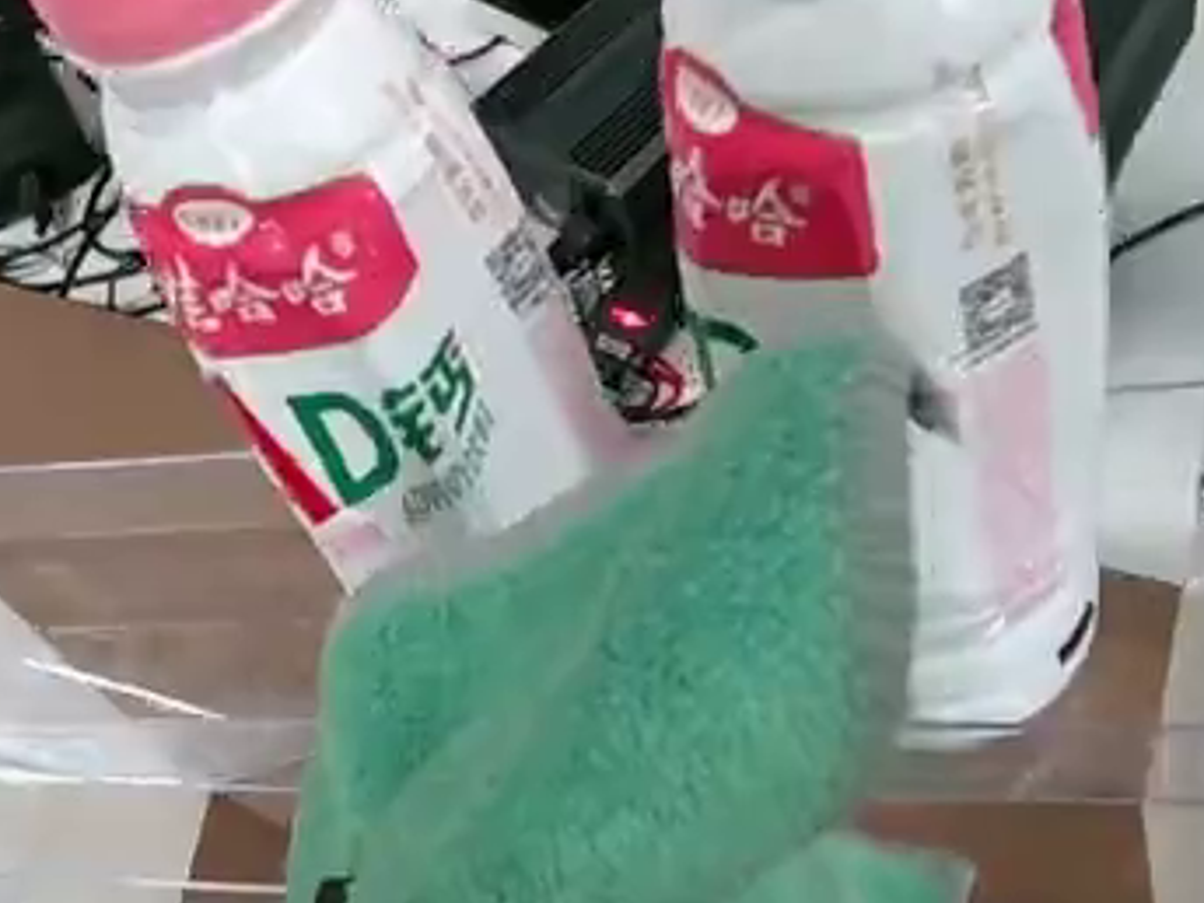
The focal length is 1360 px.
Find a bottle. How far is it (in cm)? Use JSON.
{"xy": [876, 50], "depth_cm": 15.4}
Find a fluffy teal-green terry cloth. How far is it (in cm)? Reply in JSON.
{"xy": [603, 726], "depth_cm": 11.6}
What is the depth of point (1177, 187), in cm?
58.3
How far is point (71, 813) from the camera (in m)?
0.452
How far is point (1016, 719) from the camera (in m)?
0.253
